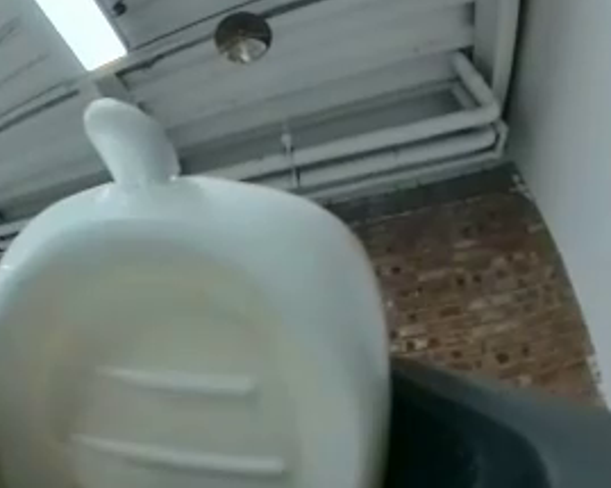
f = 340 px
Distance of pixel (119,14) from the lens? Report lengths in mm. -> 1075 millimetres
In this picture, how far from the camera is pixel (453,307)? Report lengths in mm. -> 1552 millimetres
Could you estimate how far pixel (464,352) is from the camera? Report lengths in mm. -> 1459 millimetres
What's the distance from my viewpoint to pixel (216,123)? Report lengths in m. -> 1.726 metres
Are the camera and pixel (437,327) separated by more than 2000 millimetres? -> no
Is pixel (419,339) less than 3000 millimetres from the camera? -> yes
